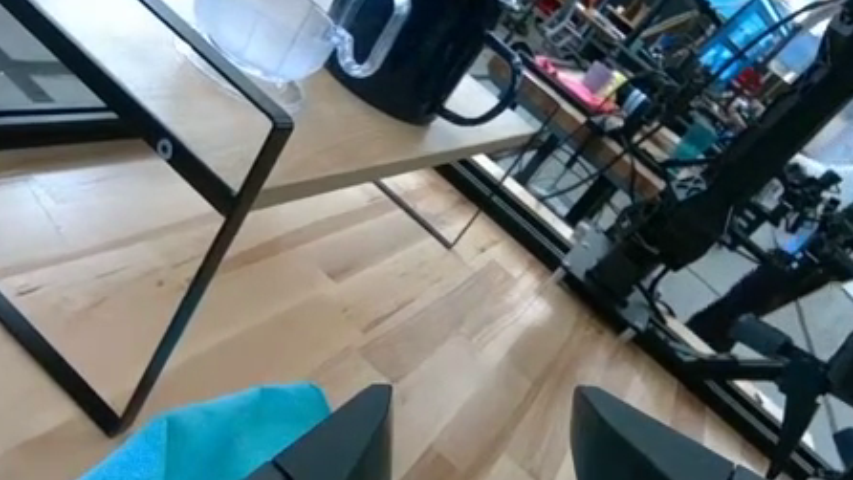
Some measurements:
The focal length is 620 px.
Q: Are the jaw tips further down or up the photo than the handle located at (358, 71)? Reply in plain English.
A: In the photo, the jaw tips appear further down.
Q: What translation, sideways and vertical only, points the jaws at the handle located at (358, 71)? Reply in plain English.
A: Jog 4.7 centimeters to the left and 6.1 centimeters up.
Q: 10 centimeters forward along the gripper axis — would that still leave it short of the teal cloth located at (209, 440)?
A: Yes
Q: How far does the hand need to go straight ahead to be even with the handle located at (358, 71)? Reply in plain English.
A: Close to 20.9 centimeters.
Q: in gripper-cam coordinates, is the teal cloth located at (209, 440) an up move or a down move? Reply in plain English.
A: The gripper should go down.
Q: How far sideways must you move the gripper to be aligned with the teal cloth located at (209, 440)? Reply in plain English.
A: Probably 12.0 centimeters to the left.
